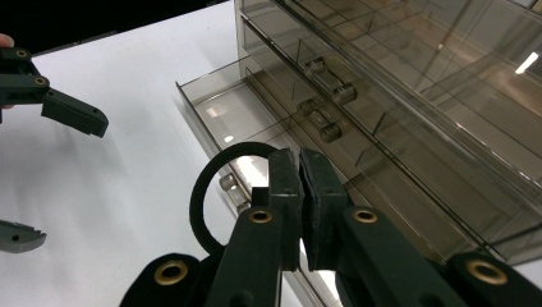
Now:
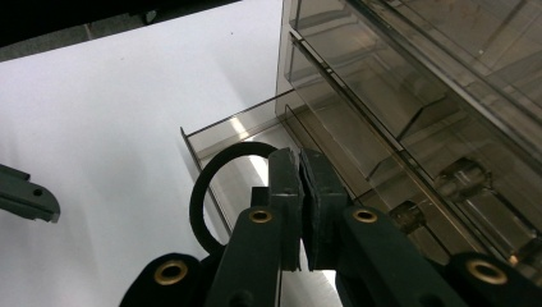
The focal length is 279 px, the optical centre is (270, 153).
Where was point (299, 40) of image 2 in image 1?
[247, 20]
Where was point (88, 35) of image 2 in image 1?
hidden
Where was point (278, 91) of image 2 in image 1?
[239, 57]
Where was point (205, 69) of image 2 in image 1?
[190, 53]
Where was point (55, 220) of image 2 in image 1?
[102, 135]
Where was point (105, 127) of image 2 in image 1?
[121, 93]
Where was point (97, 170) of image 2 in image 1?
[119, 118]
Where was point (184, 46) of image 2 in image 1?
[174, 39]
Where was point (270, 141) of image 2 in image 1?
[239, 96]
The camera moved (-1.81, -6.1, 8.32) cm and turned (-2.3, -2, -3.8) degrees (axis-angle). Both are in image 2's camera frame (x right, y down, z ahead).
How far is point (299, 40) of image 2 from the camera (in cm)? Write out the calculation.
In image 1: (247, 20)
Lens distortion: small
With the camera's turn undone = (247, 20) rotated by (2.3, 2, 3.8) degrees = (266, 5)
Parallax in y = 5 - 40 = -35 px
Pixels from centre = 5 - 153 = -148 px
Depth = (focal length * move down - pixels from centre * move ahead) / parallax = (279 * (-6.1) - (-148) * 8.32) / (-35) = (-1701.9 - (-1231.36)) / (-35) = -470.54 / (-35) = 13.4 cm
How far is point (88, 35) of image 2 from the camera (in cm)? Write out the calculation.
In image 1: hidden, so can't triangulate
Depth ~ 113.8 cm
